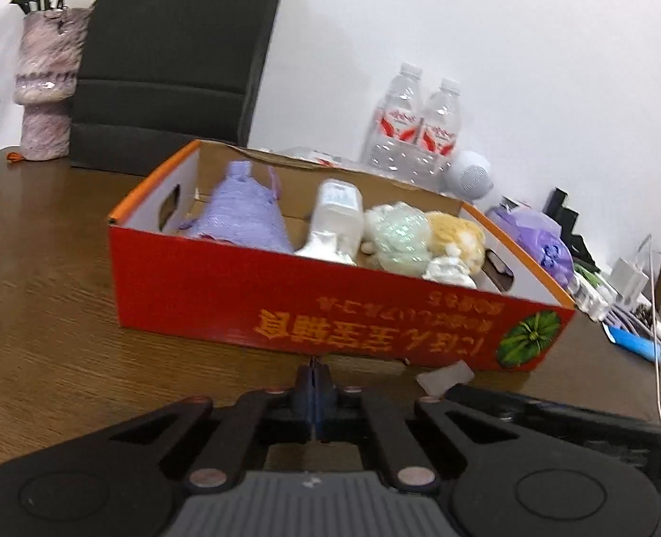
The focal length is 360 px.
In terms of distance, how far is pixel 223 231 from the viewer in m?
0.263

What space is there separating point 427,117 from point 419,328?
1.237ft

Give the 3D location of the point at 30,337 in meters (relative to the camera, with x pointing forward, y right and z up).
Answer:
(0.152, -0.178, -0.039)

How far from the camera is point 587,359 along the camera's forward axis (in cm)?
31.0

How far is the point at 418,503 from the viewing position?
0.049 metres

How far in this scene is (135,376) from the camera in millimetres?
161

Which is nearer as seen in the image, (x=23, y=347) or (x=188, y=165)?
(x=23, y=347)

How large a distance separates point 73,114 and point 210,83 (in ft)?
0.670

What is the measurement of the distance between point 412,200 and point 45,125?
525mm

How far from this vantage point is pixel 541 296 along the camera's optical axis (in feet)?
0.873

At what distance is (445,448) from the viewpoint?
70 mm

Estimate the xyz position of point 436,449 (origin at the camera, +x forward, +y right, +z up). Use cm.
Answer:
(7.3, 2.6, -4.2)

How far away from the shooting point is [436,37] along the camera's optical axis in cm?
44.8

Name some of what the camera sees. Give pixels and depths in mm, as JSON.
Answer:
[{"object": "green puff", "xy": [398, 239], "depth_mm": 304}, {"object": "white bottle", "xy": [336, 215], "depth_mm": 280}, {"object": "yellow plush toy", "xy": [455, 239], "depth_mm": 310}, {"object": "brown bench", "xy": [29, 263], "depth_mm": 203}, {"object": "red box", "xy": [315, 310], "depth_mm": 192}]

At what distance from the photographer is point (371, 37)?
0.448 m

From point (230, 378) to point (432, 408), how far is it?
5.01 inches

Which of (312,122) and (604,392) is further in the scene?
(312,122)

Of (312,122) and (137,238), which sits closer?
(137,238)
